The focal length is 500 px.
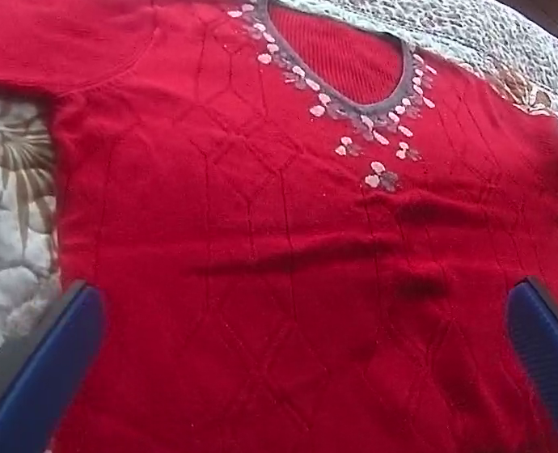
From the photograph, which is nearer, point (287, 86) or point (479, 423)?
point (479, 423)

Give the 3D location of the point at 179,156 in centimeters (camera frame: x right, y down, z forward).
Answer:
(-6.2, -4.2, 30.3)

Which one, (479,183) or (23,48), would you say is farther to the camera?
(479,183)

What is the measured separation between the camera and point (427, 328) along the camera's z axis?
0.29 metres

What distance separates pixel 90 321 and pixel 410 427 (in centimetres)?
19.9

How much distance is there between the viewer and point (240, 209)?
295 millimetres

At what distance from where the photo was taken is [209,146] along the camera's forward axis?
0.32m

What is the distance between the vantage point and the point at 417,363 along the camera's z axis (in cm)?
27.8

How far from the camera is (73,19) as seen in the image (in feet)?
1.13

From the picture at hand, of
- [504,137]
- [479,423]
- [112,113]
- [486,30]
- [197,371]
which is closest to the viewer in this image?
[197,371]

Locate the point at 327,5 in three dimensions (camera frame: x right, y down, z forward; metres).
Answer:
(0.054, -0.245, 0.512)

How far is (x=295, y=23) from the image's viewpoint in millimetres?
462

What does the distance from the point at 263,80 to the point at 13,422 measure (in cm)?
35.1

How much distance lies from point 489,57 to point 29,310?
0.60 meters

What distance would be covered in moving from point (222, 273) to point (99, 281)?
0.218ft

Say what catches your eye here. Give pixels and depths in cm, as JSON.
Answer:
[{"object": "red knit sweater", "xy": [307, 253], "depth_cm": 29.6}]

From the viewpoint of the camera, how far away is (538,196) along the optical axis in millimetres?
430

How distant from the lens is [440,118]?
45.2cm
